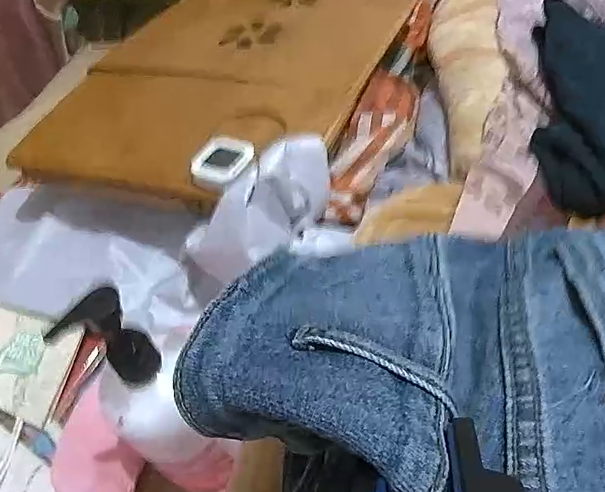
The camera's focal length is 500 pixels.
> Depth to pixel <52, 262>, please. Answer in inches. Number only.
18.0
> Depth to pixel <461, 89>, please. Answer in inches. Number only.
17.1
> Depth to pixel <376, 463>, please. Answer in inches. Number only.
3.5
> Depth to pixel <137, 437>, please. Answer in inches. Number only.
9.7
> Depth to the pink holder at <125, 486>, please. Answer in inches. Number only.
12.0
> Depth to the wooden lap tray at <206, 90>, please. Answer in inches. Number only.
19.1
